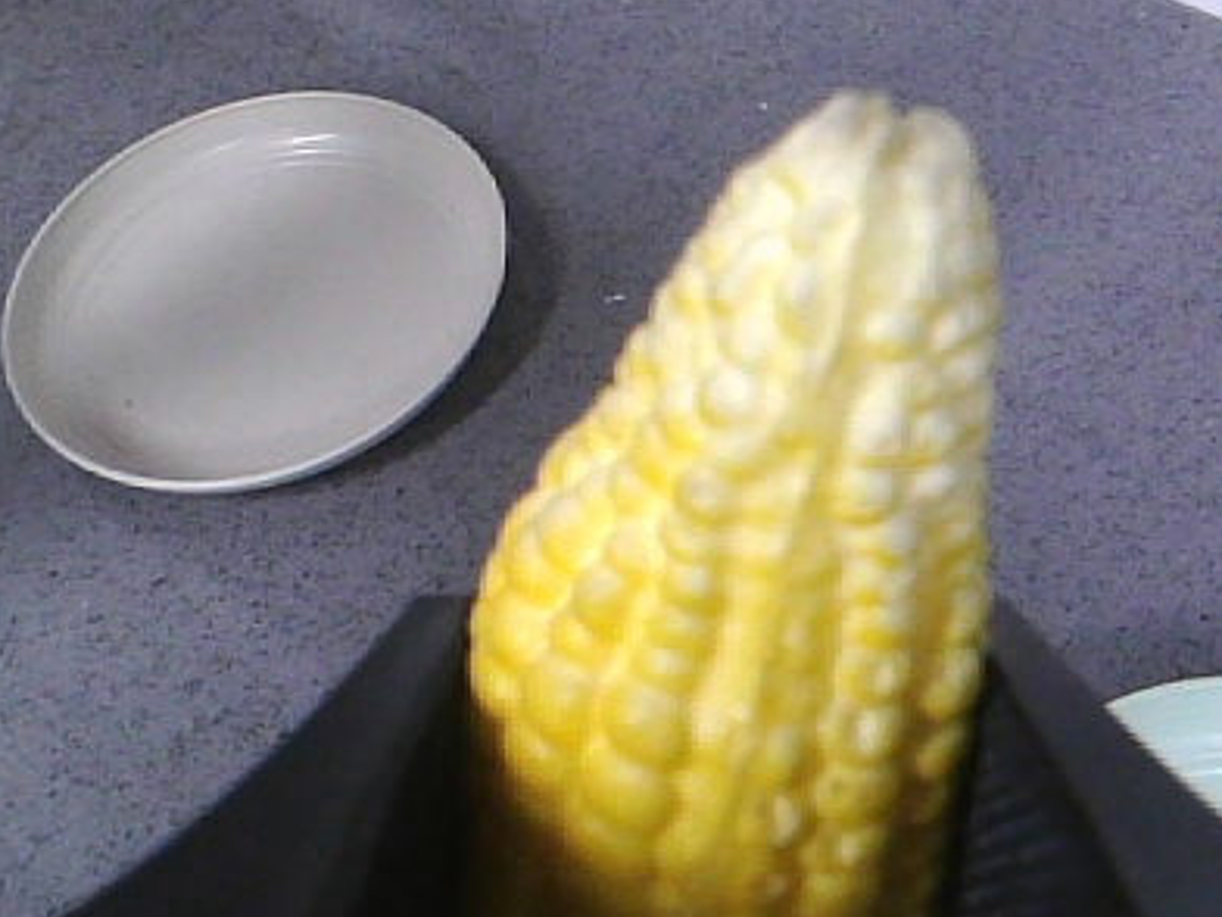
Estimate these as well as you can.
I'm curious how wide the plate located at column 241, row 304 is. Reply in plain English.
205 mm or so.
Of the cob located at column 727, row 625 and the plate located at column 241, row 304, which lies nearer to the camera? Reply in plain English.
Going with the cob.
